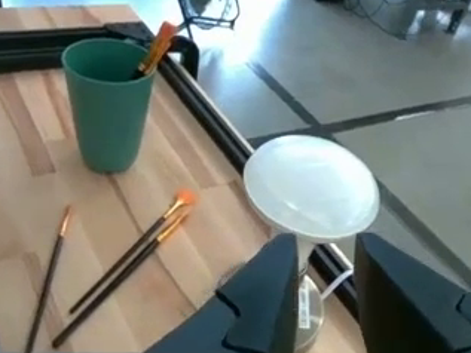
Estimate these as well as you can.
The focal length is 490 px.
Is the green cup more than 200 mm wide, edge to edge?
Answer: no
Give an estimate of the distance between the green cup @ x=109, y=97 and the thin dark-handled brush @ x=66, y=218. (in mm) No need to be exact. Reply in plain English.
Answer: approx 123 mm
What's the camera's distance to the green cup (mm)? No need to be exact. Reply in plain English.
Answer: Depth: 452 mm.
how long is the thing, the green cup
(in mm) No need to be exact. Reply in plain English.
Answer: Probably 135 mm.
